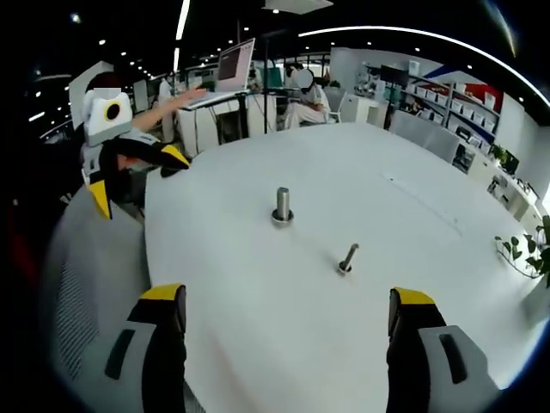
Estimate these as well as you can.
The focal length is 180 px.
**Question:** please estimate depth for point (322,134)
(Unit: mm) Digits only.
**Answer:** 684

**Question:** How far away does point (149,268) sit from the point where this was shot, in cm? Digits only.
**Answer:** 22.7

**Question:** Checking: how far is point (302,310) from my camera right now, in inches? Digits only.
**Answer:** 7.7

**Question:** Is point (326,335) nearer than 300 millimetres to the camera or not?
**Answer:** yes

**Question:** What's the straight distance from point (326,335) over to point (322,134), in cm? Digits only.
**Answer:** 69.3

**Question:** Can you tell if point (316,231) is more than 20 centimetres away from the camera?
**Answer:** yes

